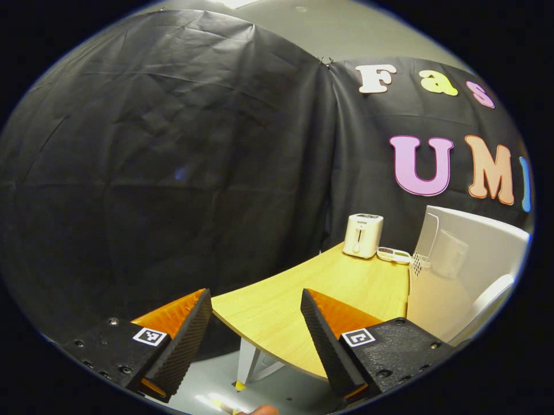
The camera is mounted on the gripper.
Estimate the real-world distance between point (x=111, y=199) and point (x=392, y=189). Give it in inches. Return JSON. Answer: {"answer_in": 39.9}
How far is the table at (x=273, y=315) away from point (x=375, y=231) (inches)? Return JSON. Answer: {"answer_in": 20.1}
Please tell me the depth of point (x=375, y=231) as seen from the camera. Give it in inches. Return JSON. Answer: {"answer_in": 23.7}
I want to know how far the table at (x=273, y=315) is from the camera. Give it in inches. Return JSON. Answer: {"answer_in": 10.3}
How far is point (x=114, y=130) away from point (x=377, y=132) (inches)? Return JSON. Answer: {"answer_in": 40.5}
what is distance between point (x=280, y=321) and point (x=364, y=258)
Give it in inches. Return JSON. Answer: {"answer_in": 19.2}
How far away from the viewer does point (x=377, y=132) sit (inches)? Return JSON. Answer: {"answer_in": 29.2}
